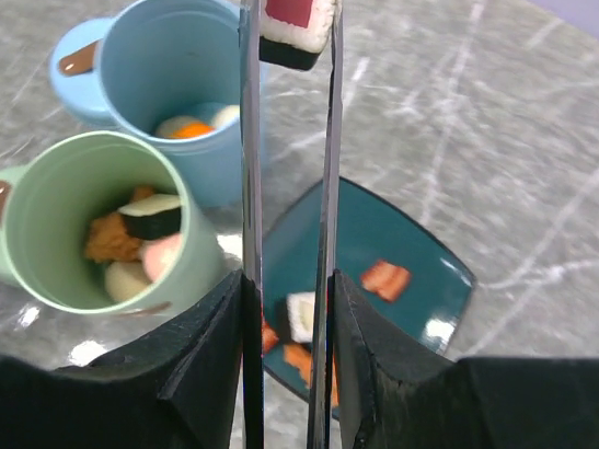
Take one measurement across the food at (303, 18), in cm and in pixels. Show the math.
Physical size ≈ 2.7 cm
Edge pixels: (261, 18), (333, 19)
Size in the image = √((333 − 261)² + (19 − 18)²) = 72 px
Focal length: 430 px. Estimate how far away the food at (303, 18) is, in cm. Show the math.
Distance = focal length × physical size / size in the image = 430 × 2.7 / 72 = 16.1 cm
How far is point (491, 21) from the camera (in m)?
0.47
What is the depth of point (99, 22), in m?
0.41
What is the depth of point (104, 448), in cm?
4.6
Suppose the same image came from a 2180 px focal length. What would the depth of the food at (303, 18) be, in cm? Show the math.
Distance = focal length × physical size / size in the image = 2180 × 2.7 / 72 = 81.8 cm
